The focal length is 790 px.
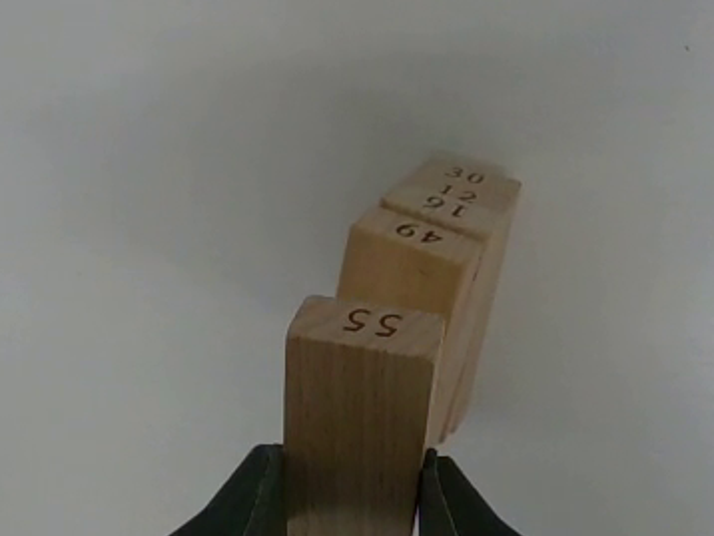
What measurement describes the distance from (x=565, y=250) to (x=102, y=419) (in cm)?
19.4

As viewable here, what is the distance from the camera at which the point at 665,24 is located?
0.187m

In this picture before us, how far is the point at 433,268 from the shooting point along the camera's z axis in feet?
0.485

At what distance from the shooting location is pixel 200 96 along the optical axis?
0.786 ft

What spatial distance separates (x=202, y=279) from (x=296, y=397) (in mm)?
143

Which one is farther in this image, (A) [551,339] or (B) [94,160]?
(B) [94,160]

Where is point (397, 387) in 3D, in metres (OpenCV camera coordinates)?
(0.006, 0.019, 0.123)

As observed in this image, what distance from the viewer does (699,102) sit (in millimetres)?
190

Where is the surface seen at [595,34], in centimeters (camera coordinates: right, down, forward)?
(5.7, -5.5, 19.3)

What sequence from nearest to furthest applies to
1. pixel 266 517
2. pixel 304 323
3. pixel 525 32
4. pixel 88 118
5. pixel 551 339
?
pixel 266 517 → pixel 304 323 → pixel 525 32 → pixel 551 339 → pixel 88 118

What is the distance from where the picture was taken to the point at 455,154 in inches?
8.53

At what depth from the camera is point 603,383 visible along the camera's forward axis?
22.3cm

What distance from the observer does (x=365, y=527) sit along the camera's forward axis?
0.439 feet

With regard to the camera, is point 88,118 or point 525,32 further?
point 88,118

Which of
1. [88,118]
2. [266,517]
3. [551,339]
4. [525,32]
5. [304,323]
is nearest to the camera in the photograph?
[266,517]

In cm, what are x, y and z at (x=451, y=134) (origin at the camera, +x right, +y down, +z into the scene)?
(2.5, -3.5, 21.5)

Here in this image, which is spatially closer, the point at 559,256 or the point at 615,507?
the point at 559,256

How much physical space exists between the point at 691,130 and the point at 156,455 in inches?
8.71

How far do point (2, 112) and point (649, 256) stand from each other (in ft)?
0.693

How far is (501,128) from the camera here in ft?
0.687

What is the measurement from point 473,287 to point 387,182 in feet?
0.231

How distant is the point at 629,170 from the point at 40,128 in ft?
0.612

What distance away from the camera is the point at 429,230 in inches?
6.15
